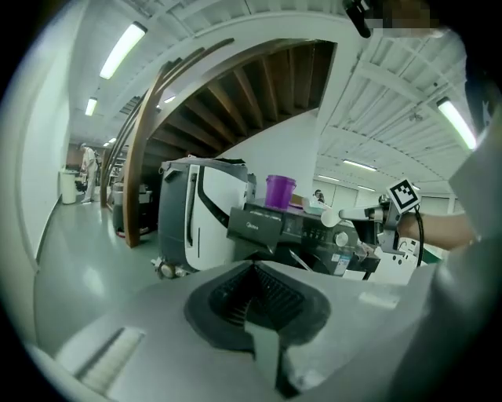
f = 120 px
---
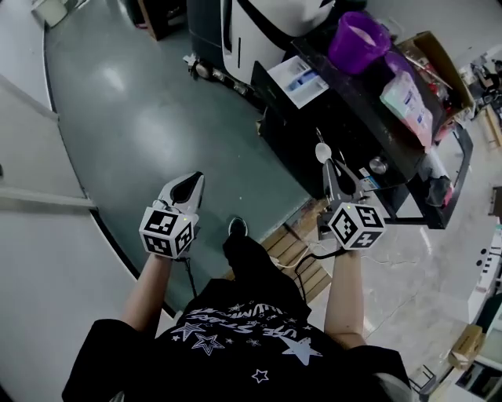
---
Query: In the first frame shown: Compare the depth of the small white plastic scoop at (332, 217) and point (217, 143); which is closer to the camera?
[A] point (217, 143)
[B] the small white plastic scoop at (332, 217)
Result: B
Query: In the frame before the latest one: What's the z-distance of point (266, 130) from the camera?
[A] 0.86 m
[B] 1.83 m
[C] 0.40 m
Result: B
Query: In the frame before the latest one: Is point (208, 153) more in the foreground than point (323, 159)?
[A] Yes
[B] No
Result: A
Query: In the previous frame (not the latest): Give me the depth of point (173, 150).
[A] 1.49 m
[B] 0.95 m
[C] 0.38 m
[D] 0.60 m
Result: A
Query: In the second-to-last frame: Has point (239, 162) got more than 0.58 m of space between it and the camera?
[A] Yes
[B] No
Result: A
